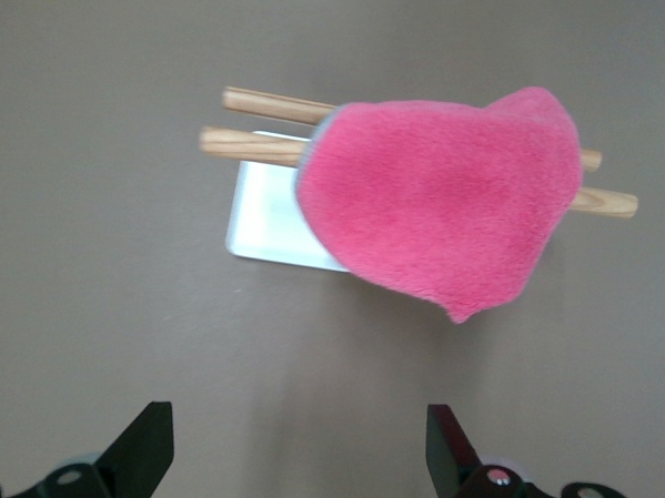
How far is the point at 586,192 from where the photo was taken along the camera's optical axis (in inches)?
9.35

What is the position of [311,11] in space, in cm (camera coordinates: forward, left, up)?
(38.8, 1.9, 21.5)

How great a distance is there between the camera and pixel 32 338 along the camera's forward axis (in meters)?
0.316

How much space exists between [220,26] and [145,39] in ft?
0.214

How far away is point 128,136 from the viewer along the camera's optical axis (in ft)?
1.154

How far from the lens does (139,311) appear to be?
1.069ft

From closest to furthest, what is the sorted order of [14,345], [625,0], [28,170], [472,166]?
[472,166] → [14,345] → [28,170] → [625,0]

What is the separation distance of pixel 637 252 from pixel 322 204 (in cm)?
31.9

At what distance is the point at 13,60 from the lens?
357 mm

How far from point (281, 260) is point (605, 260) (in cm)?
27.2

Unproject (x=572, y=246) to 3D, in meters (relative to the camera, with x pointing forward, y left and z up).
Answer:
(0.363, -0.202, 0.002)

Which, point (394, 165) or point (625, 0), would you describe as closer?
point (394, 165)

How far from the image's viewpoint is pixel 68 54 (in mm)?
362

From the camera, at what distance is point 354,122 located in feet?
0.622

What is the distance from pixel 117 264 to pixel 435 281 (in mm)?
255

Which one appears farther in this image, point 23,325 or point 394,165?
point 23,325

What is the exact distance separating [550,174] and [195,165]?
10.44 inches

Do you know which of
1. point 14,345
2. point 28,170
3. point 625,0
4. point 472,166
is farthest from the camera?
point 625,0

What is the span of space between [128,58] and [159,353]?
9.87 inches

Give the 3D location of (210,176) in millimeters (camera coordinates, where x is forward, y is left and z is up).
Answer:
(350, 100, 59)

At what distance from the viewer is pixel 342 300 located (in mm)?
339

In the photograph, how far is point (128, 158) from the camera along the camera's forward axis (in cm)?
34.8

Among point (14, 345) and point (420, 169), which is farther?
point (14, 345)
